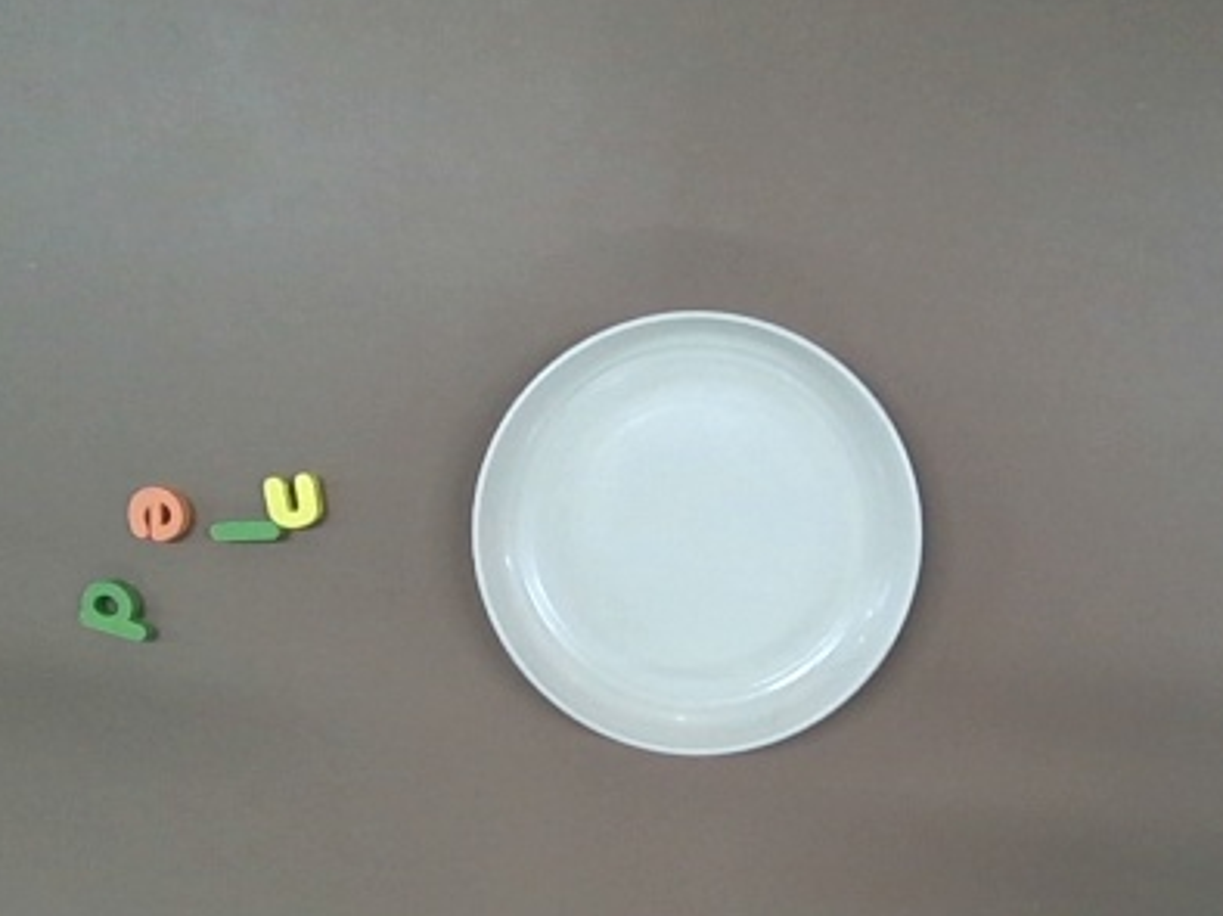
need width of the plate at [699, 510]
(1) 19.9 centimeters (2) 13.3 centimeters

(1) 19.9 centimeters

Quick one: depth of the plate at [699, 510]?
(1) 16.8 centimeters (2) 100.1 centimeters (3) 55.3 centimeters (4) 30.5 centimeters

(3) 55.3 centimeters

